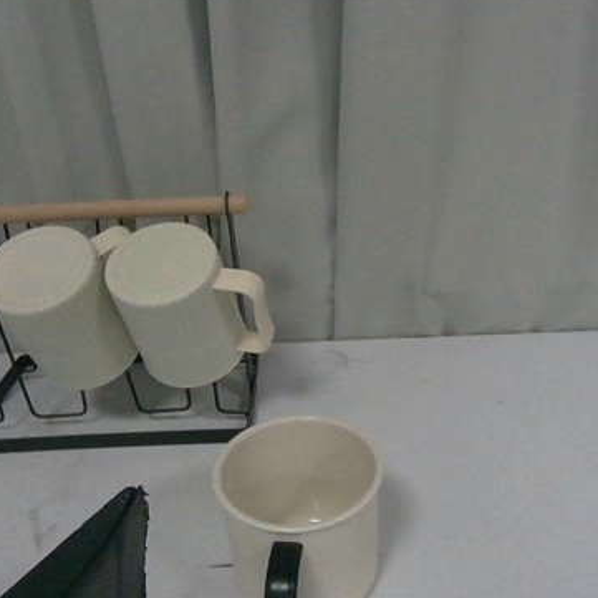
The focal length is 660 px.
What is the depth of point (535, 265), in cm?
58.9
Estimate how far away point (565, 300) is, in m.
0.62
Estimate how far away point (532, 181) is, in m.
0.54
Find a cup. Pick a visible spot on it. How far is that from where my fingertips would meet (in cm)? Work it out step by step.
Where the fingertips would meet: pixel (387, 490), depth ≈ 10.0 cm
Cup: pixel (295, 479), depth ≈ 43.1 cm
Forward = object depth - fingertip depth = 43.1 - 10.0 = 33.1 cm
Right of the fingertips ≈ -3.4 cm
Down from the fingertips ≈ 6.7 cm
Distance = √(forward² + right² + down²) = √(33.1² + (-3.4)² + 6.7²) = 33.9 cm
